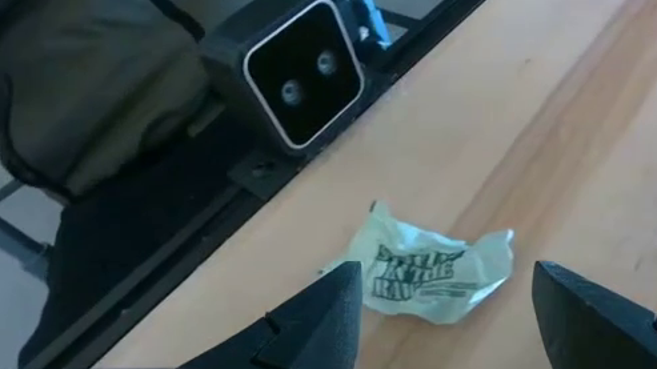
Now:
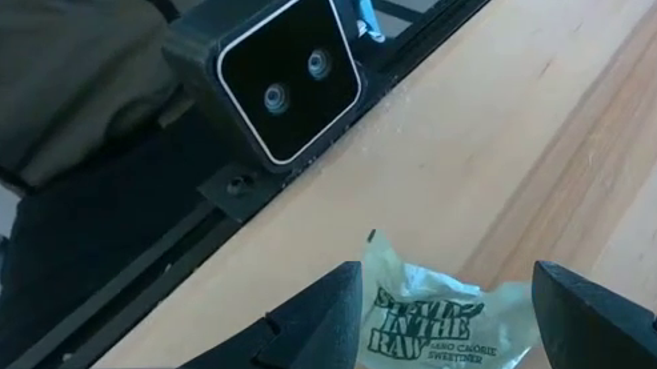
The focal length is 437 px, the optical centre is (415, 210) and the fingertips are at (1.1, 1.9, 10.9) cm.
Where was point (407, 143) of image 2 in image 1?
[404, 130]
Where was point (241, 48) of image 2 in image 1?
[263, 50]
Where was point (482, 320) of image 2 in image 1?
[464, 261]
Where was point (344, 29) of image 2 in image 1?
[348, 34]
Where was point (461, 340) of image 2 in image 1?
[447, 279]
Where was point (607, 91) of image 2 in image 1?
[579, 79]
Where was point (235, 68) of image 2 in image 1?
[258, 67]
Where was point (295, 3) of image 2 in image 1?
[306, 12]
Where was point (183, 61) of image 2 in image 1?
[216, 63]
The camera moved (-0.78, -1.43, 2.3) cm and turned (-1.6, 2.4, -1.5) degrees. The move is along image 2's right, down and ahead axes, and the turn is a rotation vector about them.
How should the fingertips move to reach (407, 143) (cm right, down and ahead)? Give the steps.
Same point in image 1: (404, 130)
Lens distortion: small
Without the rotation = (404, 130) rotated by (1.6, -2.4, 1.5) degrees = (388, 117)
Parallax in y = 117 - 143 = -26 px
Pixels from centre = 117 - 210 = -93 px
Depth = (focal length · move down - pixels from centre · move ahead) / parallax = (437 · (-1.43) - (-93) · 2.3) / (-26) = (-624.91 - (-213.9)) / (-26) = -411.01 / (-26) = 15.8 cm
Right of the camera = (x - centre x) · depth / focal length = (407 - 415) · 15.8 / 437 = -0.3 cm
Down from the camera = (y - centre y) · depth / focal length = (143 - 210) · 15.8 / 437 = -2.4 cm
From the fingertips = (right, down, depth) - fingertips = (-0.3, -2.4, 15.8) - (1.1, 1.9, 10.9) = (-1.4, -4.3, 4.9) cm
Between the fingers? no
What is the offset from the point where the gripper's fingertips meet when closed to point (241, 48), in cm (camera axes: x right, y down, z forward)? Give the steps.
Same point in image 1: (263, 50)
Lens distortion: small
Without the rotation = (263, 50) rotated by (1.6, -2.4, 1.5) degrees = (245, 29)
Parallax in y = 29 - 48 = -19 px
Pixels from centre = 29 - 210 = -181 px
Depth = (focal length · move down - pixels from centre · move ahead) / parallax = (437 · (-1.43) - (-181) · 2.3) / (-19) = (-624.91 - (-416.3)) / (-19) = -208.61 / (-19) = 11.0 cm
Right of the camera = (x - centre x) · depth / focal length = (241 - 415) · 11.0 / 437 = -4.4 cm
Down from the camera = (y - centre y) · depth / focal length = (48 - 210) · 11.0 / 437 = -4.1 cm
From the fingertips = (right, down, depth) - fingertips = (-4.4, -4.1, 11.0) - (1.1, 1.9, 10.9) = (-5.5, -6.0, 0.1) cm
Between the fingers? no
